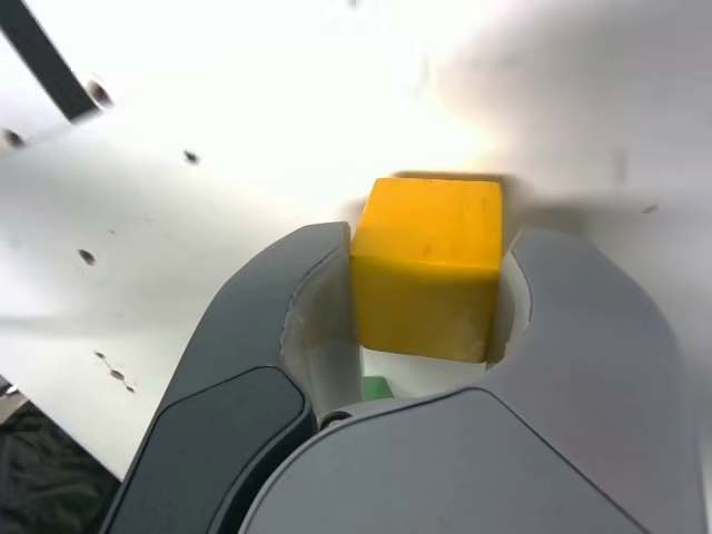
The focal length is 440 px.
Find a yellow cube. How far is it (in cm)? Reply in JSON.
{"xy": [426, 245], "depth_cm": 11.5}
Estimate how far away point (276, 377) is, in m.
0.07
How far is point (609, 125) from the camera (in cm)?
12.7
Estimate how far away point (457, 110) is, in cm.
13.7
